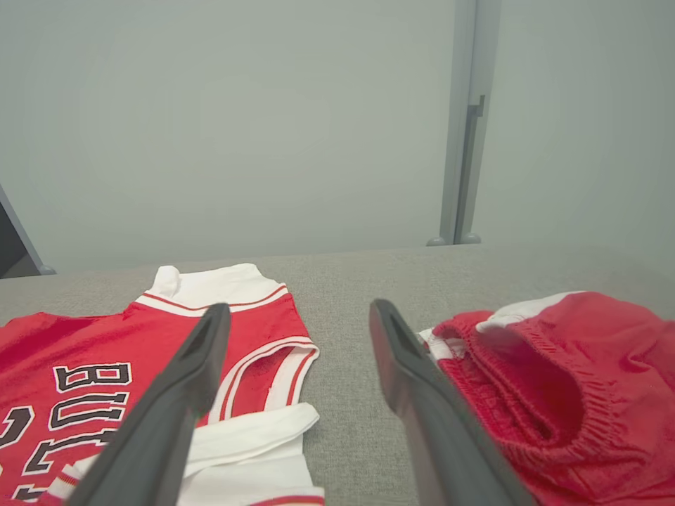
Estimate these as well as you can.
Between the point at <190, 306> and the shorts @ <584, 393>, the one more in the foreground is the shorts @ <584, 393>.
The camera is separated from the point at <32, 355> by 25.9 centimetres.
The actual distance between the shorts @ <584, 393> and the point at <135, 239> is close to 75.5 centimetres.
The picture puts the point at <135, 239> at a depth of 68.9 centimetres.
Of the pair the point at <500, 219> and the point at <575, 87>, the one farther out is the point at <500, 219>.
